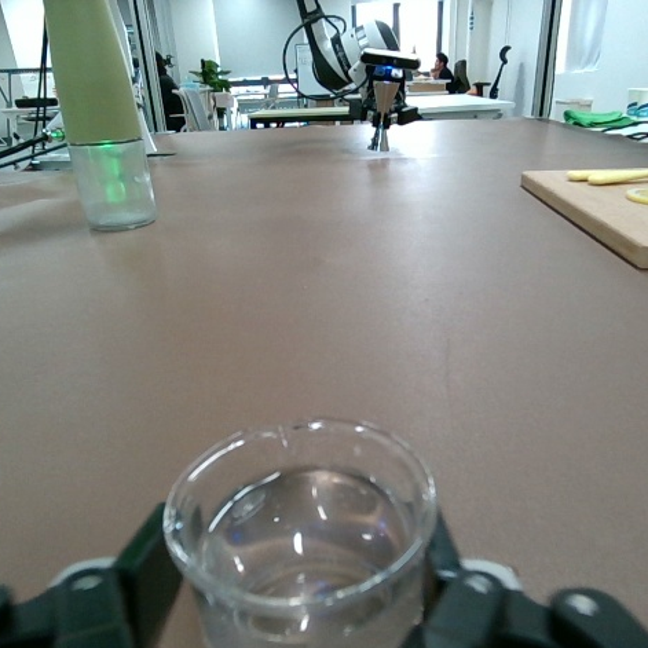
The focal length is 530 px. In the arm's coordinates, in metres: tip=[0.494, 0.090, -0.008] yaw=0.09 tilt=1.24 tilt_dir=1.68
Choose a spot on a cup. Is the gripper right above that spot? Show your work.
Cup: at (299, 526)
Going straight down, the gripper lands at: (300, 525)
Offset right in the picture ≈ 0.000 m
Offset up in the picture ≈ -0.002 m
Picture right, in the arm's axes = (cos(yaw), sin(yaw)) = (cos(0.09), sin(0.09)) = (0.996, 0.090)
Picture up, in the arm's axes = (-sin(yaw), cos(yaw)) = (-0.090, 0.996)
Move = offset right · picture right + offset up · picture up = 0.000 · (0.996, 0.090) + (-0.002) · (-0.090, 0.996) = (0.000, -0.002) m
New position = tip + move = (0.494, 0.090) + (0.000, -0.002) = (0.494, 0.088) m
Length of the move = √(0.000² + (-0.002)²) = 0.002 m
Lined up (within 0.02 m)? 0.002 < 0.02, so yes
